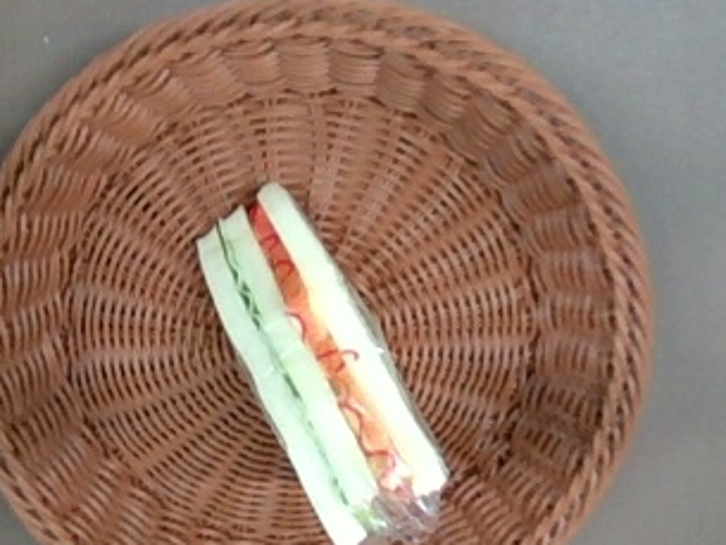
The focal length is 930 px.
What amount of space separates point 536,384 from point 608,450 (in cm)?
4.6

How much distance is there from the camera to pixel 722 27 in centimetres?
42.8

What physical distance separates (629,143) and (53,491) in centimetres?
30.3

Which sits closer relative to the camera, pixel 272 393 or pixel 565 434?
pixel 272 393

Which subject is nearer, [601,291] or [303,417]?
[303,417]

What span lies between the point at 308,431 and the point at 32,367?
142 millimetres

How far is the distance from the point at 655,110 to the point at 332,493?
0.23 meters

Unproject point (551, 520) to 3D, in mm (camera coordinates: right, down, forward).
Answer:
(83, 110, 412)

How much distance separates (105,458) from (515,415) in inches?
7.79

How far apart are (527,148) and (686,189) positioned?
9.9 cm

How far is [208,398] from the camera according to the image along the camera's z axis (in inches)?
16.86

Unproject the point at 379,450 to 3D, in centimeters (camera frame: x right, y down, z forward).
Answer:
(0.6, 6.5, 33.4)

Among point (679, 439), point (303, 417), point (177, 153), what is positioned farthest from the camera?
point (679, 439)

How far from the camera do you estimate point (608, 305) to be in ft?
1.30

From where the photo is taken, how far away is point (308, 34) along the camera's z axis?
0.36 m

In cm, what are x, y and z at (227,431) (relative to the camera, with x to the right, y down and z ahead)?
(-6.5, 7.6, 43.3)

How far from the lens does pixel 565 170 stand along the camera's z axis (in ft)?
1.25

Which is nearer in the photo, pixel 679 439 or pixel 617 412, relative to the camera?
pixel 617 412

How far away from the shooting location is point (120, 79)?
0.35 meters

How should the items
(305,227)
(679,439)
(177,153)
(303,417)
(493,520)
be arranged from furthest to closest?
(679,439)
(493,520)
(177,153)
(305,227)
(303,417)

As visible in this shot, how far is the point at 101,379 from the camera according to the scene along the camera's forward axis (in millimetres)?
424

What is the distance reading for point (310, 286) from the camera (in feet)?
1.19

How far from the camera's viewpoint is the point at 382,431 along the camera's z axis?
33.7 cm
